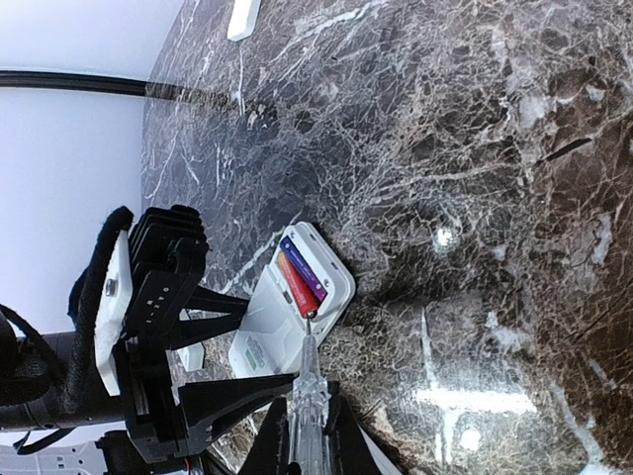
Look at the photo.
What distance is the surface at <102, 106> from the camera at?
around 67.2 cm
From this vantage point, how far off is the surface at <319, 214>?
around 18.6 cm
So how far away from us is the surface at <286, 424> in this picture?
around 7.5 cm
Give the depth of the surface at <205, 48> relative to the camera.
around 34.9 cm
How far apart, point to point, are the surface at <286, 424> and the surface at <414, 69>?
around 14.3 cm
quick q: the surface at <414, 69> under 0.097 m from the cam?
no
